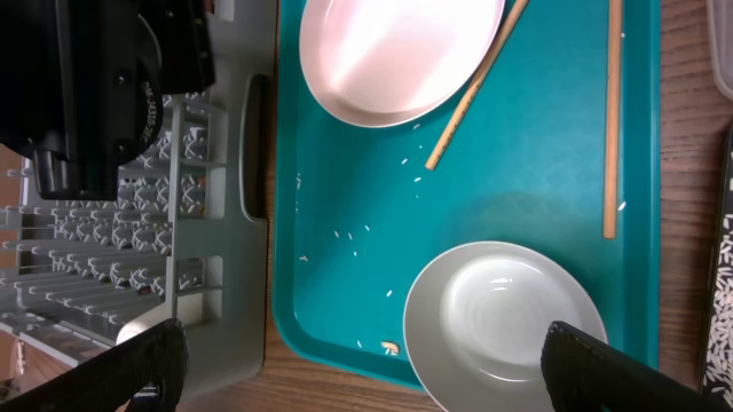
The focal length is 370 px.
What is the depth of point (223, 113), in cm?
35.2
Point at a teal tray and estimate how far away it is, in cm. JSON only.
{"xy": [512, 188], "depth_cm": 26.7}
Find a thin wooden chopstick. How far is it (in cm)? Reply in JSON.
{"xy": [441, 150], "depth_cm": 29.1}
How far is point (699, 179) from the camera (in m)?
0.216
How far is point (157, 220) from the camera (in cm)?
45.6
